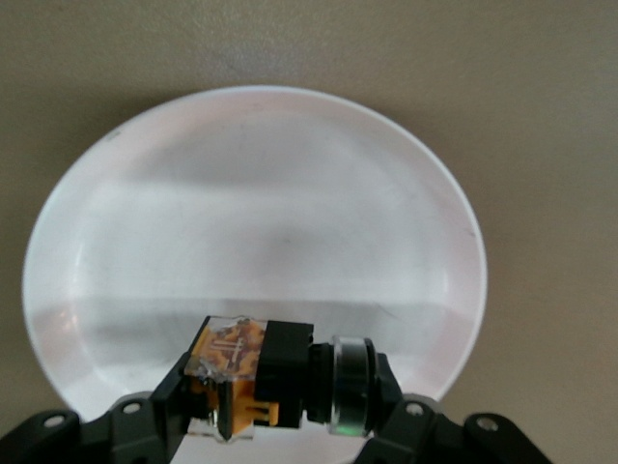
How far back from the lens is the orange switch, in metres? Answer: 0.124
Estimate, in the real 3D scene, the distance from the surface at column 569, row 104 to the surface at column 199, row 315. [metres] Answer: 0.176
